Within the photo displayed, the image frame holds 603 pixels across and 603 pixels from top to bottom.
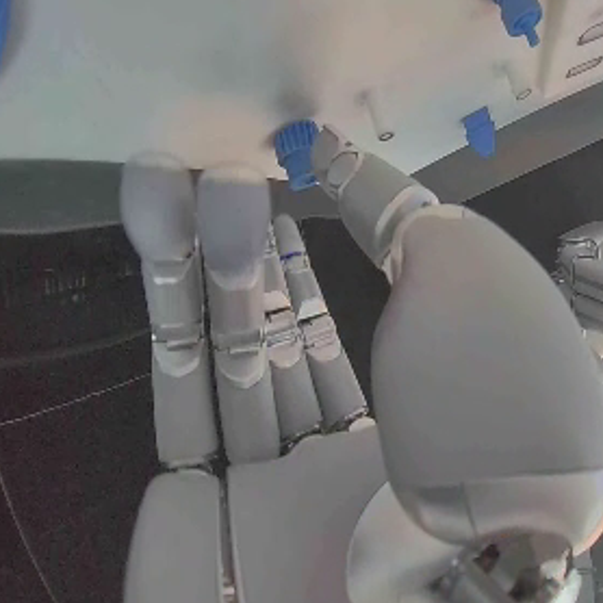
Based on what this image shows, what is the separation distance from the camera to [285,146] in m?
0.123

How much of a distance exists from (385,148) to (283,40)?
0.388ft

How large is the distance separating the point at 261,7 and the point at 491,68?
0.379 ft

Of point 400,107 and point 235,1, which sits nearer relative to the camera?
point 235,1

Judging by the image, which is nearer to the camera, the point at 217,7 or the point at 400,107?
the point at 217,7

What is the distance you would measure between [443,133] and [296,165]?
4.73 inches

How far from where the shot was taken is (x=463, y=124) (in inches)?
6.47

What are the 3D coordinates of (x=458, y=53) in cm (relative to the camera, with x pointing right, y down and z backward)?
(6.2, -8.4, -9.1)

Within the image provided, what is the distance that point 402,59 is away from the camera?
9.2cm

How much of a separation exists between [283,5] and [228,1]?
0.015 m

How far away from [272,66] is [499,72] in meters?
0.118

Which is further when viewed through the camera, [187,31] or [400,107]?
[400,107]

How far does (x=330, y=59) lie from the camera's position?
8.6 centimetres

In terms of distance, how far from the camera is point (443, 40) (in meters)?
0.082

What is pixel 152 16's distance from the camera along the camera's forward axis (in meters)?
0.054

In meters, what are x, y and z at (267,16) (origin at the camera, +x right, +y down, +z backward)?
(-0.013, -0.060, -0.064)

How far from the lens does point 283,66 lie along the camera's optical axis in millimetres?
84

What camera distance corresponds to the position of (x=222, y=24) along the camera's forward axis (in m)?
0.063

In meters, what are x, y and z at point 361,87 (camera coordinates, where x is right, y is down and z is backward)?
(0.022, -0.071, -0.106)

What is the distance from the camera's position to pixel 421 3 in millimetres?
65

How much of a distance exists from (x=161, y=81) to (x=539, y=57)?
17.0cm
